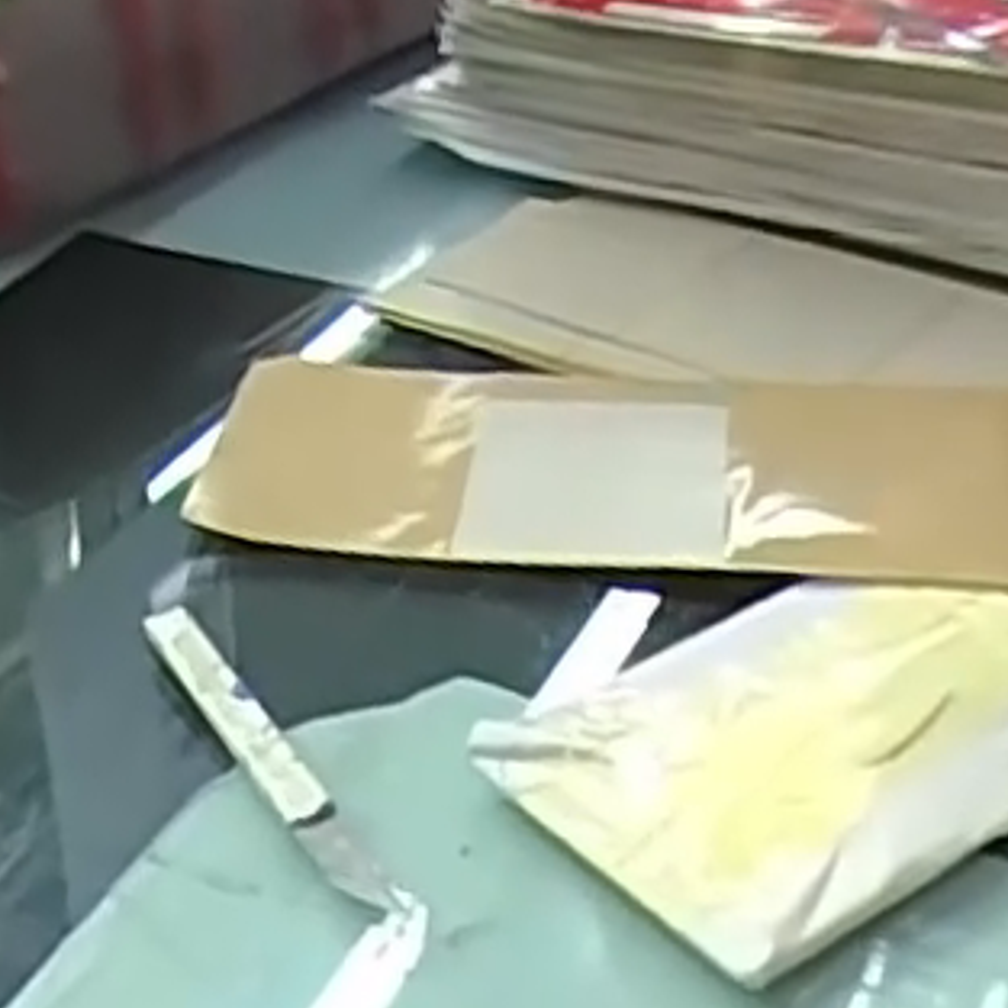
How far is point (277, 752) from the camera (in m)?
0.390
